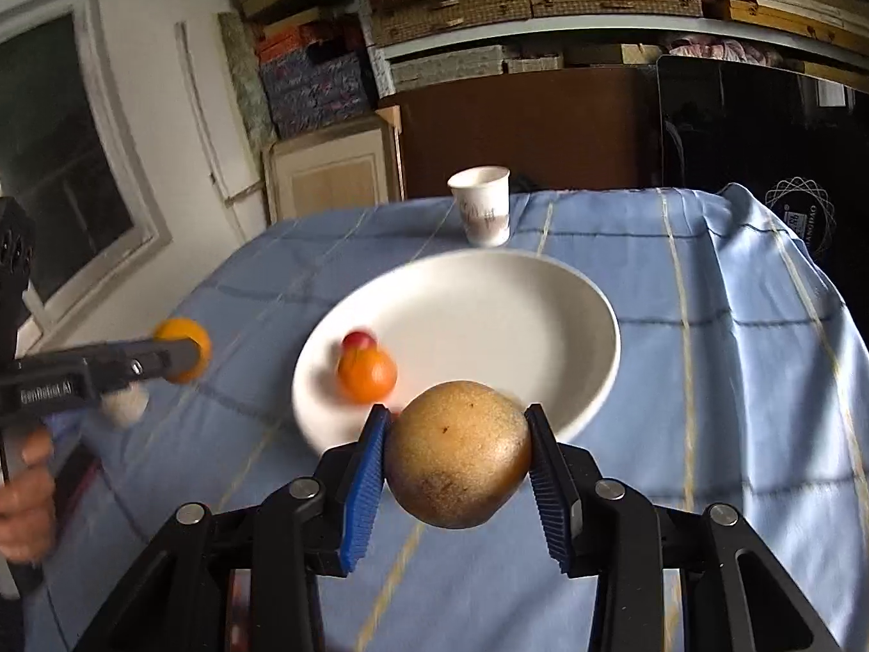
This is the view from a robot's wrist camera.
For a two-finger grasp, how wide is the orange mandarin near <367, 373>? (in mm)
Approximately 44 mm

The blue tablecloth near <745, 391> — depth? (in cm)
Approximately 21.9 cm

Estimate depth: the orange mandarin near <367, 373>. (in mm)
Approximately 276 mm

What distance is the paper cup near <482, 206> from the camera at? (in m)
Approximately 0.446 m

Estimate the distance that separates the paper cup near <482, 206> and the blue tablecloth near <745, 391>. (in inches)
Approximately 13.3 in

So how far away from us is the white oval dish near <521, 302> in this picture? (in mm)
Approximately 359 mm

